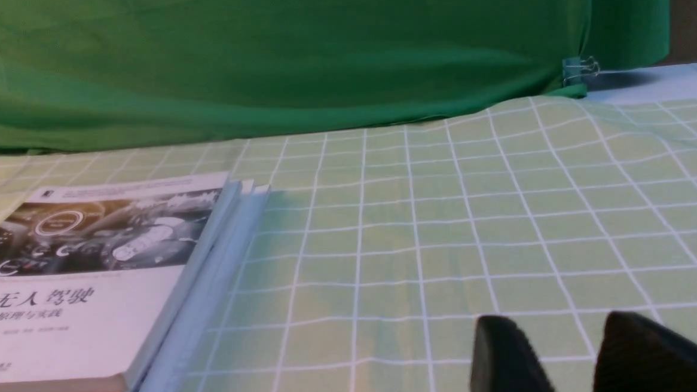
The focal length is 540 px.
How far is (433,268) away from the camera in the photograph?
1.267ft

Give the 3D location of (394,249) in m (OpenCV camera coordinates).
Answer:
(0.035, 0.041, 0.414)

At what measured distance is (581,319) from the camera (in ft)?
1.056

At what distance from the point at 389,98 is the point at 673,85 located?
317mm

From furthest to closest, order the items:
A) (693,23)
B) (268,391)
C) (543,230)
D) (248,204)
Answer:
(693,23) > (248,204) > (543,230) > (268,391)

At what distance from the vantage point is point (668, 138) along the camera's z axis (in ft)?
1.686

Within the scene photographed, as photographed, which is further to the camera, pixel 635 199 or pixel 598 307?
pixel 635 199

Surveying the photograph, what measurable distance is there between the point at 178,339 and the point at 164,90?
38.5cm

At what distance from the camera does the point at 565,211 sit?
417 mm

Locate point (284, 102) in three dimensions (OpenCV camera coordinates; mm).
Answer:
(-74, -110, 640)

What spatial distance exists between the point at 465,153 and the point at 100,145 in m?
0.441

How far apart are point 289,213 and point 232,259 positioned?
73 mm

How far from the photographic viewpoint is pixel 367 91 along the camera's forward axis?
2.059 ft

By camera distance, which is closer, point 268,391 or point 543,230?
point 268,391

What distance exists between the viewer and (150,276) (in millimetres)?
359

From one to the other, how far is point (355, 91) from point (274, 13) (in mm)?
122

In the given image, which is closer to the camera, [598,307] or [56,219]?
[598,307]

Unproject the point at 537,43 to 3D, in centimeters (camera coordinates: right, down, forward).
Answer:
(20.9, -16.9, 60.5)

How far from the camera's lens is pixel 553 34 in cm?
60.1

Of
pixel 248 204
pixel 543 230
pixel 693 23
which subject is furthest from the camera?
pixel 693 23

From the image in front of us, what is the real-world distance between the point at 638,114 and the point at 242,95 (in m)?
0.433

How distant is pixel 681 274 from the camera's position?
1.109ft

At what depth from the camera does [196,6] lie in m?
0.590
